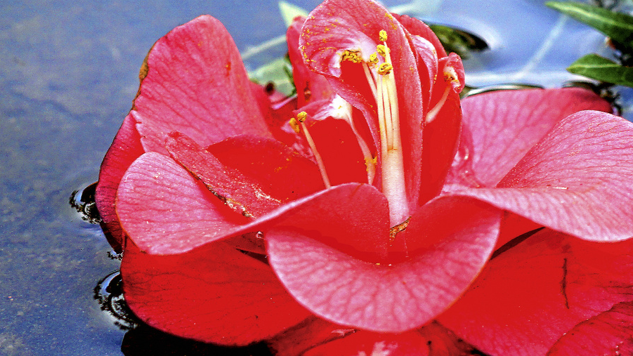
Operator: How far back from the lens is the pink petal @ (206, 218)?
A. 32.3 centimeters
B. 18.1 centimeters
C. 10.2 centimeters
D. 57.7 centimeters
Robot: B
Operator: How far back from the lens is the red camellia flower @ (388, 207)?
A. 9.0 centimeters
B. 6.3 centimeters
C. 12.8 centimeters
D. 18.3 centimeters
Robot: D
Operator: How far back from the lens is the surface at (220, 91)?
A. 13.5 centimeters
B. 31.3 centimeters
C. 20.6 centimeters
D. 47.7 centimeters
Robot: C
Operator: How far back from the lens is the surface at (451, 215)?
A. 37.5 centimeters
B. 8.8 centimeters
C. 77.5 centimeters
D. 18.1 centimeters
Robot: D
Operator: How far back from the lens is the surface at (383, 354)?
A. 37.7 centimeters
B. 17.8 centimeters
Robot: B
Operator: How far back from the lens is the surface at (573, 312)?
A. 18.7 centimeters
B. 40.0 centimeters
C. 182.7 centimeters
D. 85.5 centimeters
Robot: A
